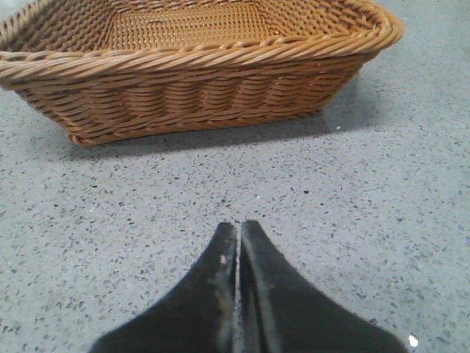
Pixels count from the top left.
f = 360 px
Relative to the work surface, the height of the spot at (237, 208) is 0.0 inches.
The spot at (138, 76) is 2.3 inches above the work surface.
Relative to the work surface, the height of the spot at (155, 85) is 1.9 inches.
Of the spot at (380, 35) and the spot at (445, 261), the spot at (445, 261) is lower.
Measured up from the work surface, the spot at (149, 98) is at 1.6 inches.
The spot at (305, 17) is 1.6 inches above the work surface.
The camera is 5.2 inches above the work surface.
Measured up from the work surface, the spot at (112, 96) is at 1.7 inches.
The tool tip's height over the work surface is 1.4 inches.
